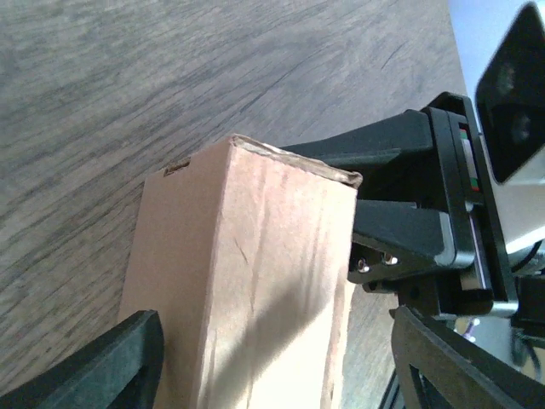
Which is the far one, point (491, 193) or point (410, 330)?
Answer: point (491, 193)
Point (388, 66) vs point (524, 219): is the first one farther from the camera?
Answer: Yes.
Report the point-to-point distance between point (410, 330) and point (246, 200). I need it in centimeters. No need to be exact.
Answer: 5
Camera-to-point (246, 200) range? I need it in centimeters. No need to be exact.
Answer: 9
Roughly how far is point (388, 66) from point (524, 219) in the actual scene? I need it in centimeters. No need to be exact.
Answer: 25
What depth would a depth sensor at the camera report for point (305, 394)? I need it in centimeters. No need to be exact.
Answer: 10
Now find how far point (152, 320) is from point (491, 193). I need it in centimeters. No need to be exact.
Answer: 14
